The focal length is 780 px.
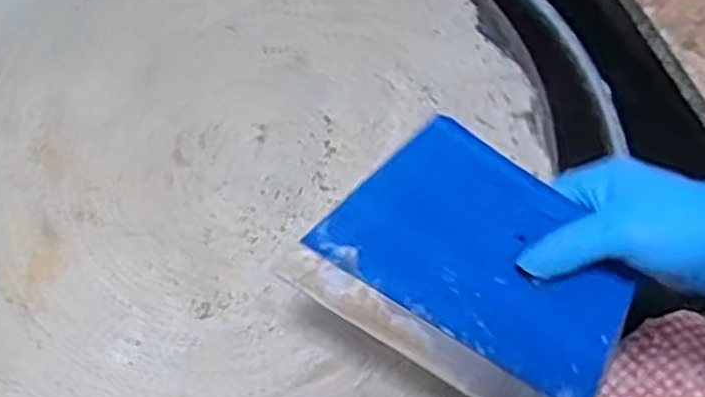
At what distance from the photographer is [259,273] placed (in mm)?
571

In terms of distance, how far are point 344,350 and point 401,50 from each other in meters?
0.27

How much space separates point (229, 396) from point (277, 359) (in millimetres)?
42

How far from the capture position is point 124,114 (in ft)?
2.14

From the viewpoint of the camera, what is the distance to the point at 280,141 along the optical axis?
0.62 m

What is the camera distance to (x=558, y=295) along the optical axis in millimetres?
434

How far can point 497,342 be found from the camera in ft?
1.43

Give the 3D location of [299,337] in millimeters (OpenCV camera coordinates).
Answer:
(-38, 99, 542)

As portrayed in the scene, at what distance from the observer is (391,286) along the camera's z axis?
0.43 m

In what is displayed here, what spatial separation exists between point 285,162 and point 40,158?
0.657 ft

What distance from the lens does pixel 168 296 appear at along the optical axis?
563 millimetres

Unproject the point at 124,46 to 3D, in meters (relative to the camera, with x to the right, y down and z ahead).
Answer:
(-0.198, -0.129, 0.685)

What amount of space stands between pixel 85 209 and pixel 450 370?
323 millimetres

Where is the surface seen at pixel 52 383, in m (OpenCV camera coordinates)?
(-0.212, 0.131, 0.532)

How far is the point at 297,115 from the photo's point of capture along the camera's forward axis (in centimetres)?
63.7

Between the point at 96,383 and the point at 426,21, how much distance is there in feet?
1.30

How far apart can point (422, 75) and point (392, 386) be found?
26.4 cm

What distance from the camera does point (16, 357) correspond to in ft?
1.78
